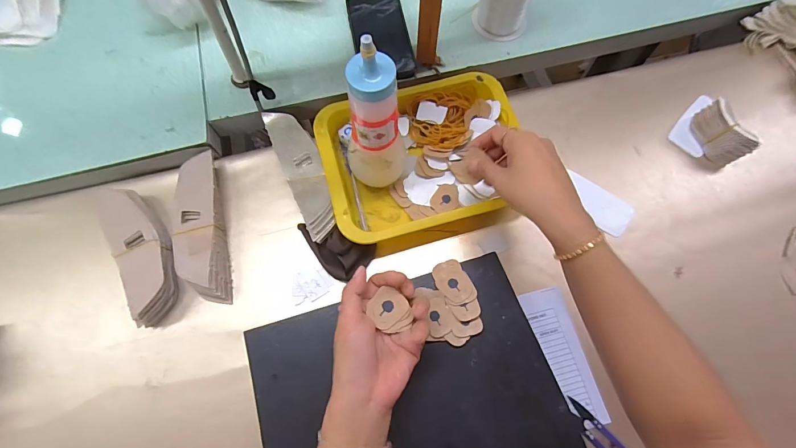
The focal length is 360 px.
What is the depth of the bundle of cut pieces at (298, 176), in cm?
46.5
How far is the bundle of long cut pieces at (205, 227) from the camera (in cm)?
43.8
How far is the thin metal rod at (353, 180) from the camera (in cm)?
47.5
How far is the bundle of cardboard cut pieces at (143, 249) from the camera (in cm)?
42.5
